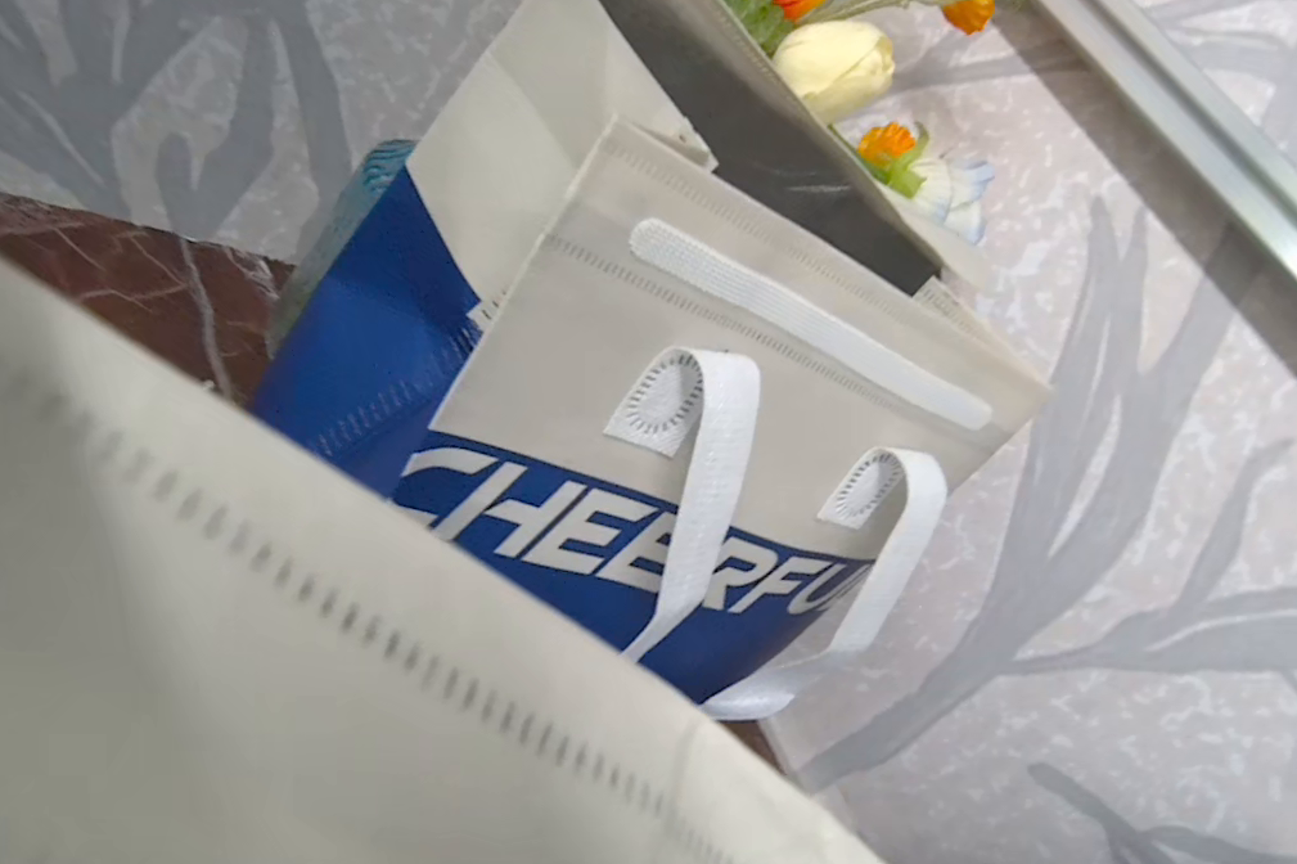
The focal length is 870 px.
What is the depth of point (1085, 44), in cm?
46.7
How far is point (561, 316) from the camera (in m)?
0.208
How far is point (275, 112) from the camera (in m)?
0.481
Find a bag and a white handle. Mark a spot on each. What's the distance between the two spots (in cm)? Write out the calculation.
Bag: at (489, 372), depth ≈ 20.9 cm
White handle: at (770, 688), depth ≈ 31.7 cm
Offset in the image plane ≈ 12.4 cm
Depth offset = 31.7 - 20.9 = 10.8 cm
Total distance = √(offset in the image plane² + depth offset²) = √(12.4² + 10.8²) = 16.4 cm
